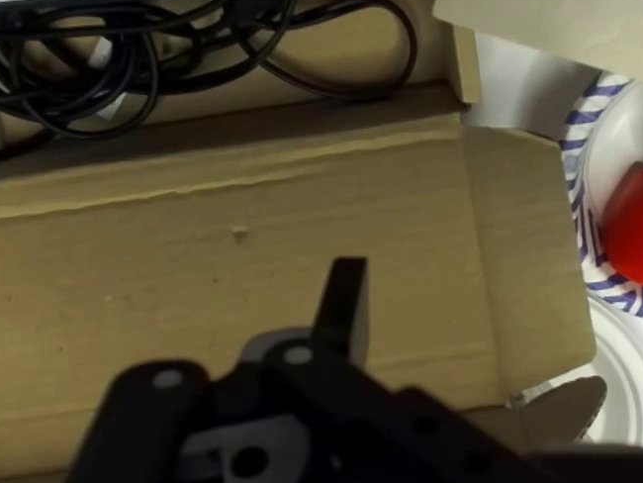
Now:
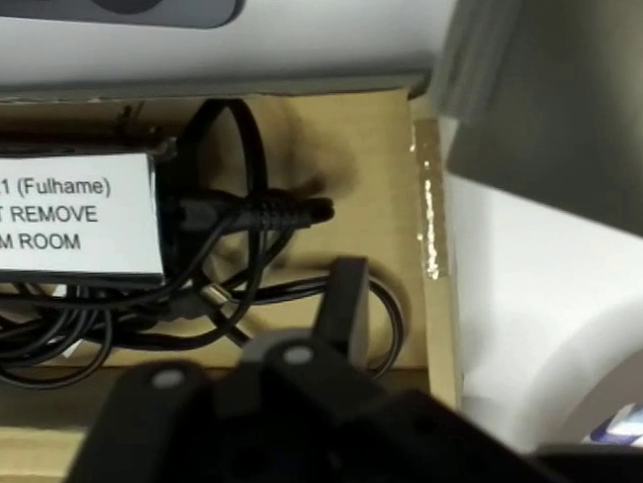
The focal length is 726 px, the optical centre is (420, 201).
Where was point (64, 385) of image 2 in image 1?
[121, 133]
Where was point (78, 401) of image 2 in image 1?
[136, 144]
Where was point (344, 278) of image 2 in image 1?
on the gripper
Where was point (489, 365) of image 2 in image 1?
[488, 71]
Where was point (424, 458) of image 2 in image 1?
on the gripper
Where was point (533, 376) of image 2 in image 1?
[525, 75]
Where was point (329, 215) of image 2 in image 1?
out of view
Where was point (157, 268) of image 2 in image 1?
out of view
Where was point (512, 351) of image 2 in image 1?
[507, 55]
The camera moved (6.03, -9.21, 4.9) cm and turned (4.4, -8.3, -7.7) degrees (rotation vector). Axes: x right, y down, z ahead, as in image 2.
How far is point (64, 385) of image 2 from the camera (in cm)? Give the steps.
Match in image 1: (121, 133)
Lens distortion: small
Corrected for the turn = (121, 133) rotated by (-4.4, 8.3, 7.7) degrees = (246, 160)
Parallax in y = 160 - 385 = -225 px
Pixels from centre = 160 - 201 = -41 px
Depth = (focal length * move down - pixels from centre * move ahead) / parallax = (726 * (-9.21) - (-41) * 4.9) / (-225) = (-6686.46 - (-200.9)) / (-225) = -6485.56 / (-225) = 28.8 cm
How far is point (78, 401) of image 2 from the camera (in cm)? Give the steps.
Match in image 1: (136, 144)
Lens distortion: small
Corrected for the turn = (136, 144) rotated by (-4.4, 8.3, 7.7) degrees = (258, 172)
Parallax in y = 172 - 401 = -229 px
Pixels from centre = 172 - 201 = -29 px
Depth = (focal length * move down - pixels from centre * move ahead) / parallax = (726 * (-9.21) - (-29) * 4.9) / (-229) = (-6686.46 - (-142.1)) / (-229) = -6544.36 / (-229) = 28.6 cm
